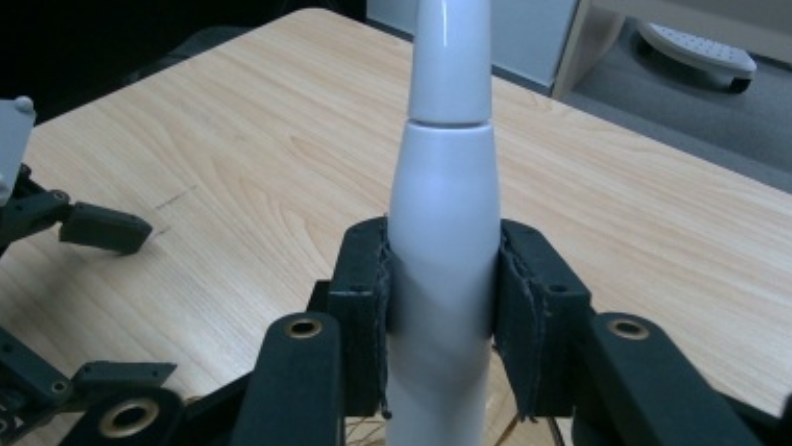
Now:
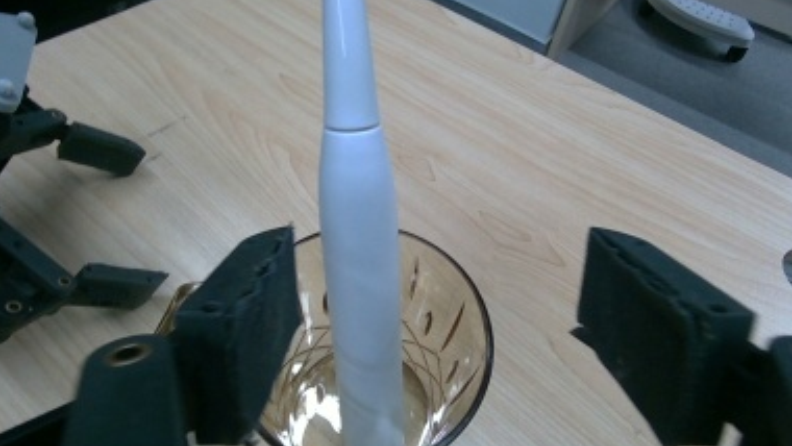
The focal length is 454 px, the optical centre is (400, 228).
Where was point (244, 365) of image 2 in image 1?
on the gripper
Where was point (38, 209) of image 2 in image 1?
[39, 295]
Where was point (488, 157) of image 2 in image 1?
[515, 211]
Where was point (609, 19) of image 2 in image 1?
[609, 59]
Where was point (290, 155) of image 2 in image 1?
[305, 221]
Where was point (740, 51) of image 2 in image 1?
[744, 82]
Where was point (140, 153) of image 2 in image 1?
[147, 229]
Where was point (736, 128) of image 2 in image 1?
[751, 157]
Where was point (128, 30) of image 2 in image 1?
[137, 101]
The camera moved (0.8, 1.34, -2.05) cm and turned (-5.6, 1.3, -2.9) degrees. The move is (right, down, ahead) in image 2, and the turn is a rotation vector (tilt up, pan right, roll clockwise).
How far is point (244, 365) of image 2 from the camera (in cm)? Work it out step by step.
Match in image 1: it moves with the camera, so can't triangulate
Depth ≈ 6.9 cm
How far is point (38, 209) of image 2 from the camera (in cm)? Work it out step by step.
Match in image 1: (39, 295)
Lens distortion: small
Without the rotation = (39, 295) rotated by (5.6, -1.3, 2.9) degrees = (23, 232)
Disparity in y = 232 - 209 = 23 px
Pixels from centre = 232 - 228 = 4 px
Depth = (focal length · move down - pixels from centre · move ahead) / disparity = (454 · 1.34 - 4 · (-2.05)) / 23 = (608.36 - (-8.2)) / 23 = 616.56 / 23 = 26.8 cm
